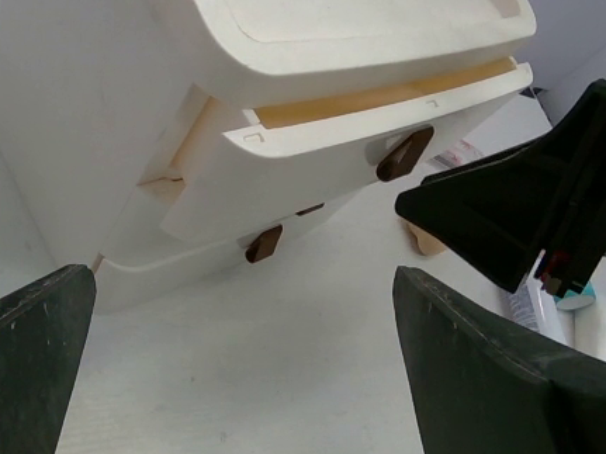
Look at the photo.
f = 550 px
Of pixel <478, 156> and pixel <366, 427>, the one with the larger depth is pixel <478, 156>.
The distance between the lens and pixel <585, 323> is 64.5 centimetres.
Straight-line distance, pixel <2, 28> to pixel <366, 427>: 39.0 centimetres.
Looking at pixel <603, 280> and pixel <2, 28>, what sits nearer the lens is pixel <2, 28>.
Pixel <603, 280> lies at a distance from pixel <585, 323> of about 13.6 centimetres.
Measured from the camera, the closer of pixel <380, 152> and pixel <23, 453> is pixel <23, 453>.
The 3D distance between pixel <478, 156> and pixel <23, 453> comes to 68.8 centimetres.
